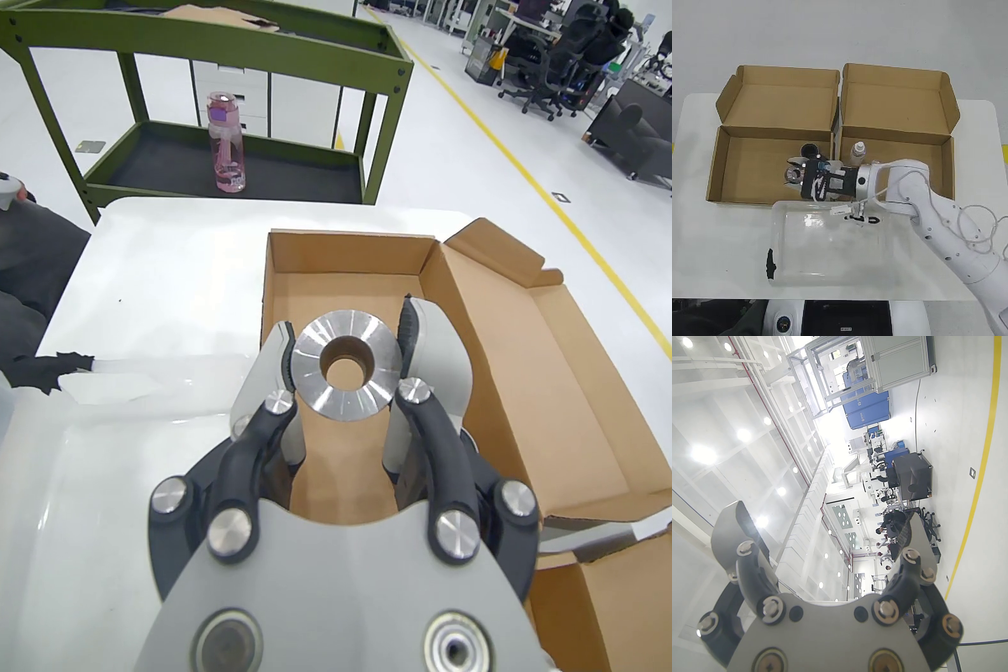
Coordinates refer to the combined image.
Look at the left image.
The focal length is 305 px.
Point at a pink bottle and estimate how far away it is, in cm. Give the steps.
Pixel: (228, 143)
Edge pixels: (211, 145), (242, 140)
Size in the image = √((242 − 211)² + (145 − 140)²) = 31 px
Physical size ≈ 7.6 cm
Depth = focal length × physical size ÷ size in the image = 305 × 7.6 ÷ 31 = 74.8 cm
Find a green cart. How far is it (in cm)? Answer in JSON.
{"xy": [232, 44], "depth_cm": 45.1}
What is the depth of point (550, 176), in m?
2.26
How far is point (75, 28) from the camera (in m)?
0.41
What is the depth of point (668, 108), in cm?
227.2
